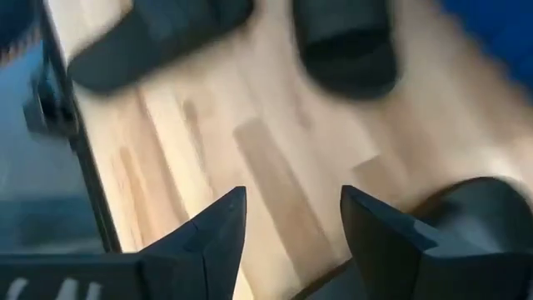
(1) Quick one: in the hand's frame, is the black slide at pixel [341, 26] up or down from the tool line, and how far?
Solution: up by 7.7 cm
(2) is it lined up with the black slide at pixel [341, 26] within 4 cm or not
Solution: nope
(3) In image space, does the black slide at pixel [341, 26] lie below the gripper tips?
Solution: nope
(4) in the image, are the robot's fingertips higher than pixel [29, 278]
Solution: yep
